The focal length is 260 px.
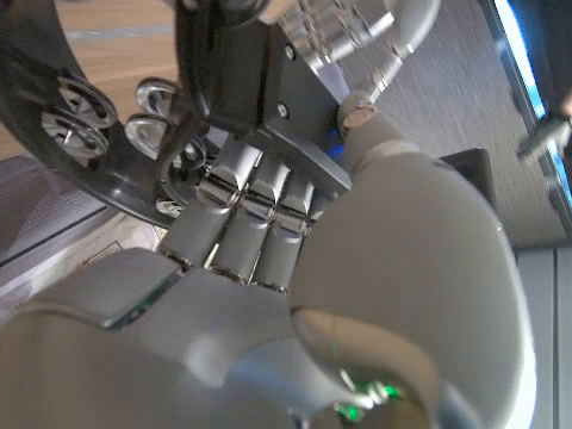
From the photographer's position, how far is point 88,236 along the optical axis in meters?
0.488

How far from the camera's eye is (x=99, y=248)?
48.6 cm

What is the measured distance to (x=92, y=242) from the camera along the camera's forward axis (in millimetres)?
487

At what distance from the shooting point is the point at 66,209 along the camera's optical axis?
48.4 centimetres

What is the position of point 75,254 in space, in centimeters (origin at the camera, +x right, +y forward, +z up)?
(-37.4, 47.6, -6.6)

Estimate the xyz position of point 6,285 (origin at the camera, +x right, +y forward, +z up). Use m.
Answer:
(-0.448, 0.429, -0.106)

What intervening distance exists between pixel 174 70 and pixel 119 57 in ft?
0.463

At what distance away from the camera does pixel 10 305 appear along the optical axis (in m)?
0.429

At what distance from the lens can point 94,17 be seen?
35.5cm

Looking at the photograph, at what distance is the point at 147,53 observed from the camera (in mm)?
471

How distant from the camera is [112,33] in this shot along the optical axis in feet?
1.291

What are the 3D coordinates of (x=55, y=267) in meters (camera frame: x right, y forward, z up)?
(-0.398, 0.461, -0.085)

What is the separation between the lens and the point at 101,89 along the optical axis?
48.0 centimetres
